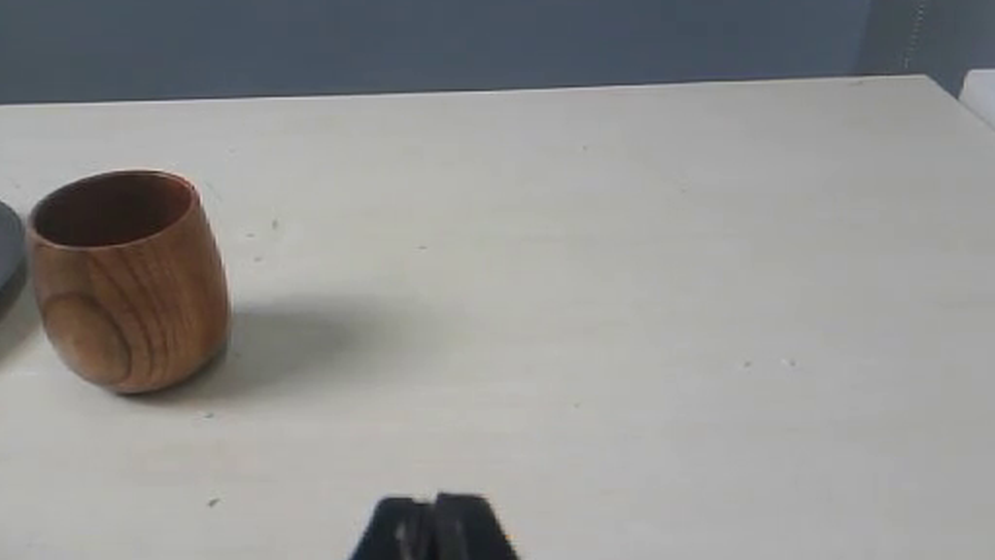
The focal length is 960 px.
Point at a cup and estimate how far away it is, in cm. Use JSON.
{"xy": [125, 265], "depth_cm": 35.9}
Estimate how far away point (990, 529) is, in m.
0.336
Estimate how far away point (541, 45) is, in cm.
91.2
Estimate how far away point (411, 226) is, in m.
0.514
